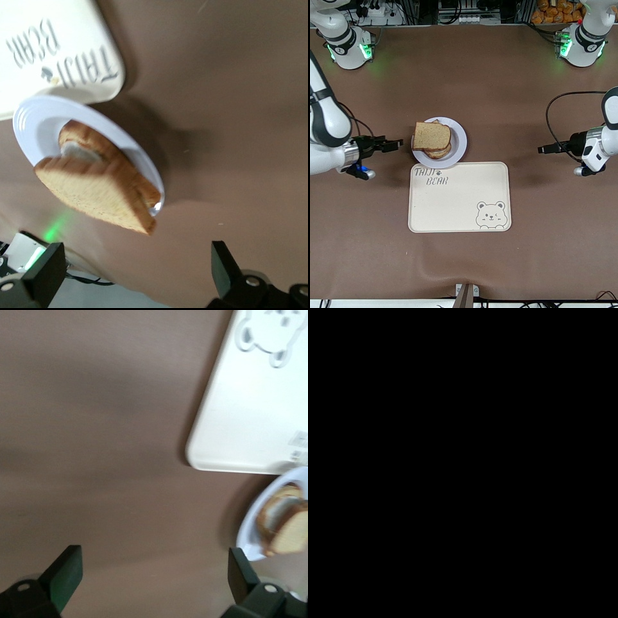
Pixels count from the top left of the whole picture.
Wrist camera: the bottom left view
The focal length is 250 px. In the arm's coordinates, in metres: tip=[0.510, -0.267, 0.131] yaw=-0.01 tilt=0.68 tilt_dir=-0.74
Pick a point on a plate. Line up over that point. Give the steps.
Plate: at (251, 536)
Going straight down, the gripper lands at: (95, 471)
Gap right in the image ≈ 0.265 m
Gap up in the image ≈ -0.226 m
Image right, in the arm's axes = (cos(yaw), sin(yaw)) = (cos(-0.01), sin(-0.01)) = (1.000, -0.010)
Image up, in the arm's axes = (-sin(yaw), cos(yaw)) = (0.010, 1.000)
Move = gap right × image right + gap up × image up = 0.265 × (1.000, -0.010) + (-0.226) × (0.010, 1.000) = (0.263, -0.229) m
Goal = tip + move = (0.510, -0.267) + (0.263, -0.229) = (0.773, -0.496) m
Distance to move = √(0.263² + (-0.229)²) = 0.349 m
Lined up before moving (within 0.02 m)? 0.349 ≥ 0.02, so no
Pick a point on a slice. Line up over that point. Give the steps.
Slice: at (294, 531)
Going straight down, the gripper lands at: (95, 471)
Gap right in the image ≈ 0.322 m
Gap up in the image ≈ -0.203 m
Image right, in the arm's axes = (cos(yaw), sin(yaw)) = (cos(-0.01), sin(-0.01)) = (1.000, -0.010)
Image up, in the arm's axes = (-sin(yaw), cos(yaw)) = (0.010, 1.000)
Move = gap right × image right + gap up × image up = 0.322 × (1.000, -0.010) + (-0.203) × (0.010, 1.000) = (0.320, -0.206) m
Goal = tip + move = (0.510, -0.267) + (0.320, -0.206) = (0.830, -0.473) m
Distance to move = √(0.320² + (-0.206)²) = 0.381 m
Lined up before moving (within 0.02 m)? 0.381 ≥ 0.02, so no
